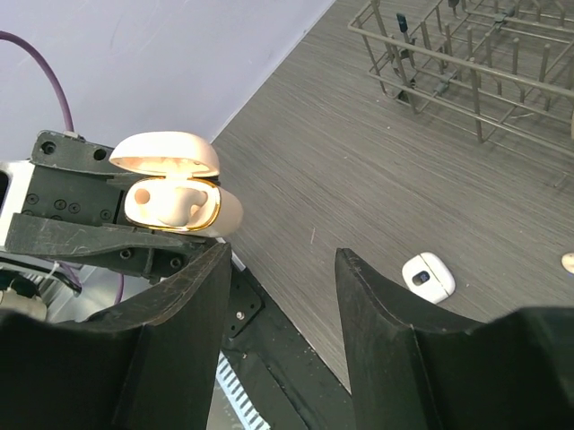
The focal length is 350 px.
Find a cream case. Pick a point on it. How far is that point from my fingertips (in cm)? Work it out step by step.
Where the fingertips would meet: at (281, 257), depth ≈ 14.9 cm
Cream case: at (174, 201), depth ≈ 14.4 cm
Ahead = object depth − fingertip depth = 14.4 − 14.9 = -0.5 cm
Right of the fingertips ≈ -4.4 cm
Down from the fingertips ≈ -2.4 cm
Straight-line distance = √(ahead² + right² + down²) = √((-0.5)² + (-4.4)² + (-2.4)²) = 5.0 cm
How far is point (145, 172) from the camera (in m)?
0.158
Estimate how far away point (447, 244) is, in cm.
39.1
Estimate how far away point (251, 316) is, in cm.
46.9
